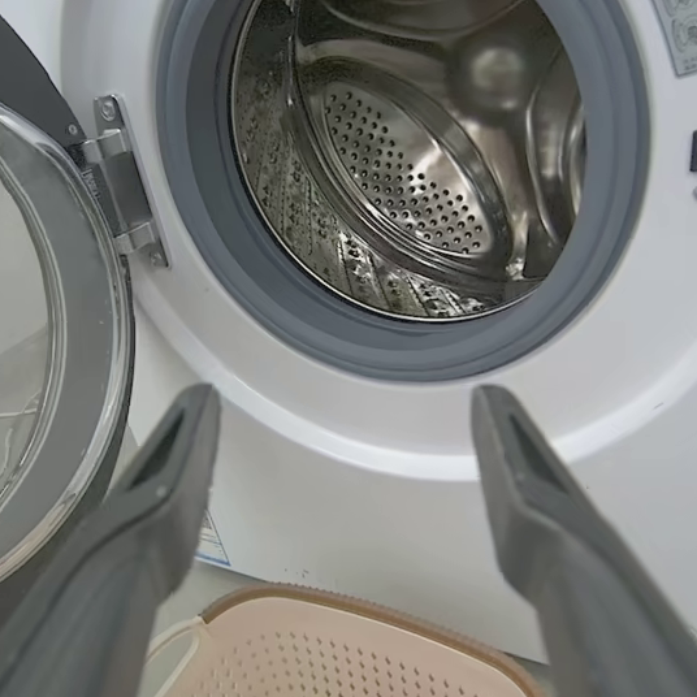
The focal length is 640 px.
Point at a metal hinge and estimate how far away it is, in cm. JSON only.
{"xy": [108, 164], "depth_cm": 50.4}
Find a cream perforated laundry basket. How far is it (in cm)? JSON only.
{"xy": [311, 665], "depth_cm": 58.4}
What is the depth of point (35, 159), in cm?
46.4
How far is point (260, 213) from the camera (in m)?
0.579
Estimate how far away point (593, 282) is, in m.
0.398
